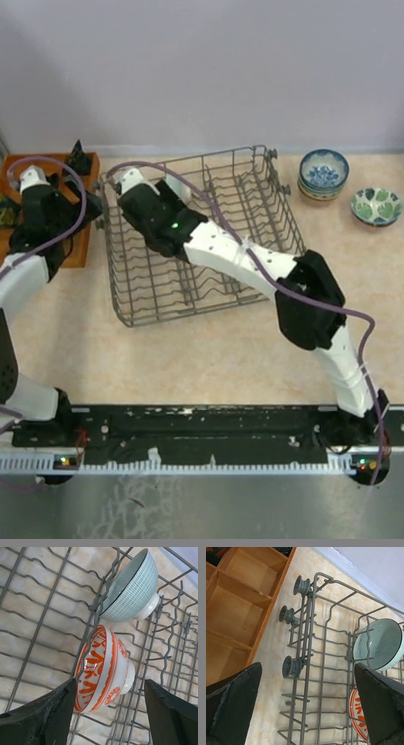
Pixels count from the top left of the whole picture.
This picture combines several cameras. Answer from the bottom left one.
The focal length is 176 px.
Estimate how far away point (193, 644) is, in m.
0.405
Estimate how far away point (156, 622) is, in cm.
35.1
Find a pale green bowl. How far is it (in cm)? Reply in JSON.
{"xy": [130, 589], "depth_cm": 20.5}
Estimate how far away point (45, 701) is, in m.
0.091
